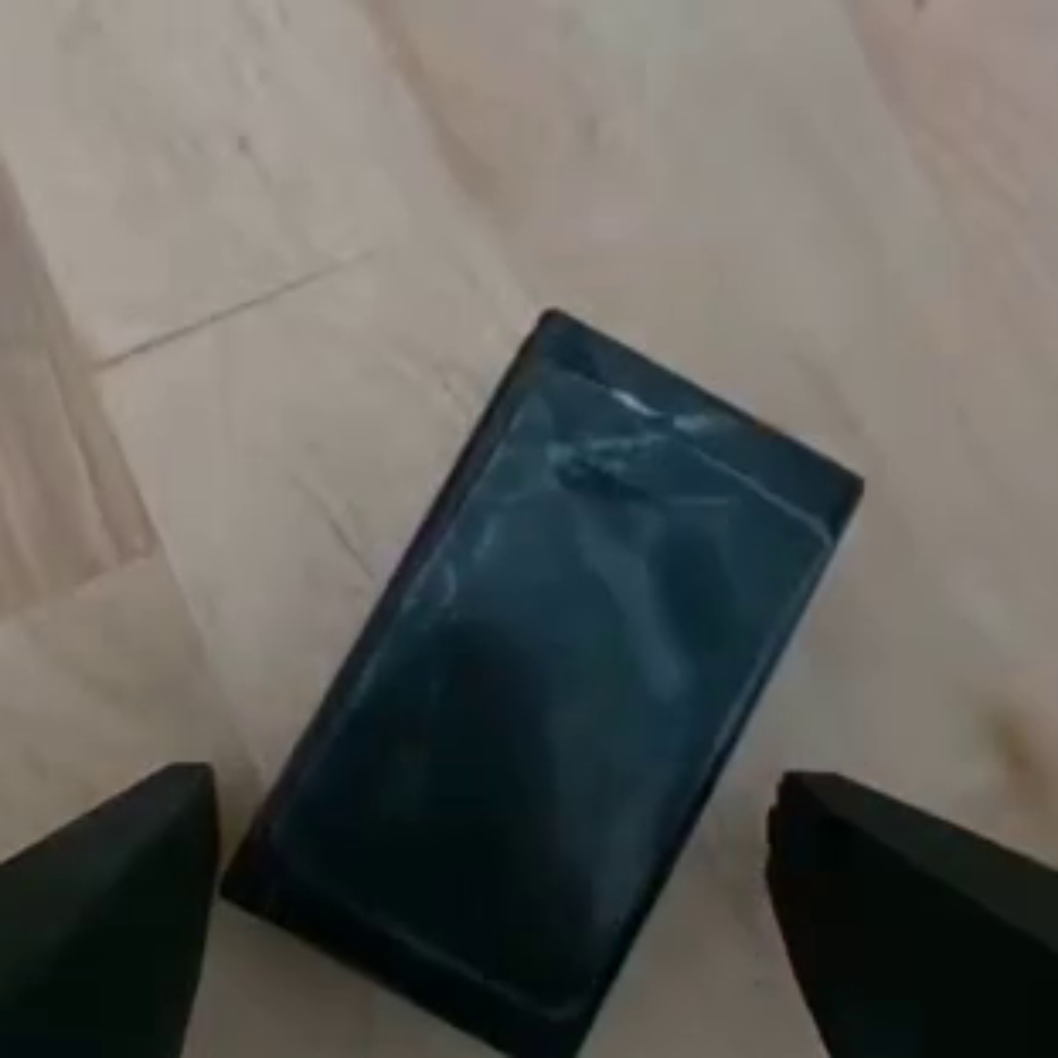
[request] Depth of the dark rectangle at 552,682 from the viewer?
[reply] From where the picture was taken, the dark rectangle at 552,682 is about 95 mm away.
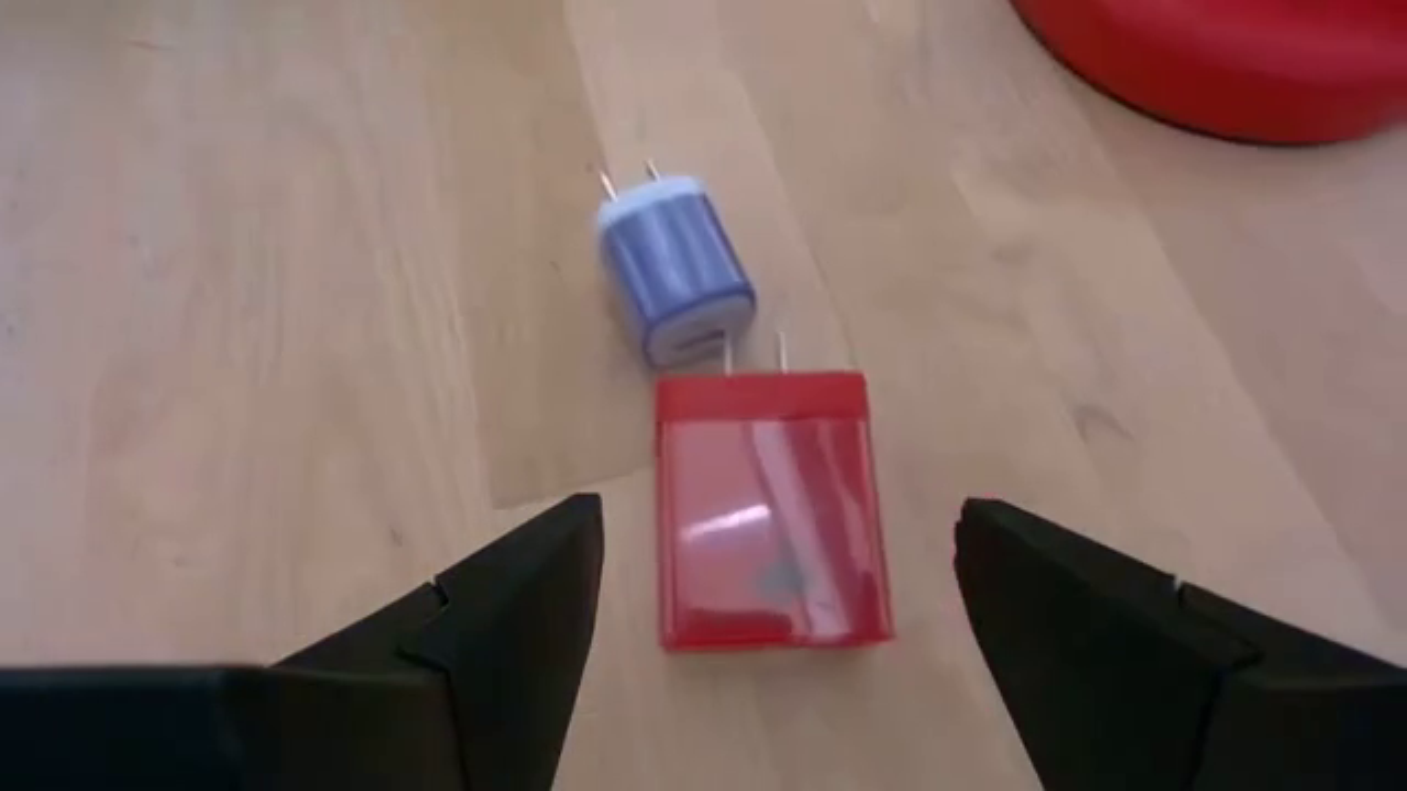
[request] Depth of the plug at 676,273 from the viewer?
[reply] From where the picture was taken, the plug at 676,273 is about 156 mm away.
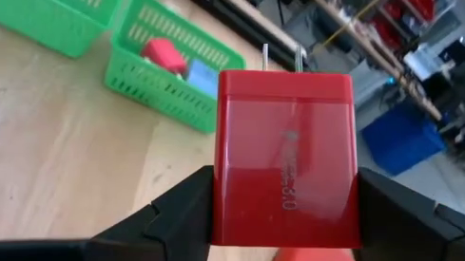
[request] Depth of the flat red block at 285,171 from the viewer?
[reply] From where the picture was taken, the flat red block at 285,171 is about 93 mm away.
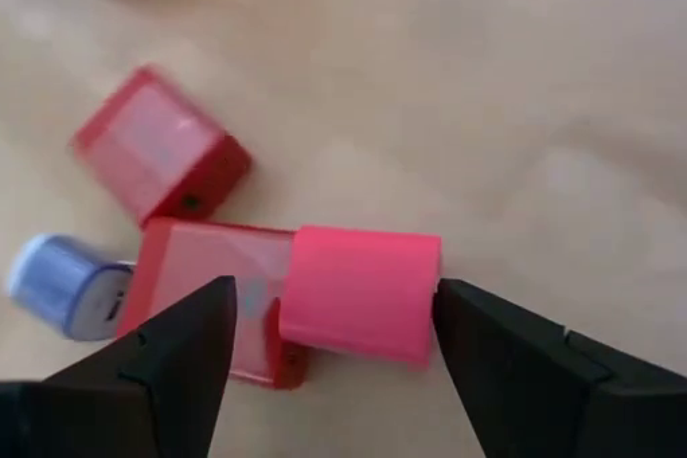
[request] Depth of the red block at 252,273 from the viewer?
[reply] From where the picture was taken, the red block at 252,273 is about 122 mm away.
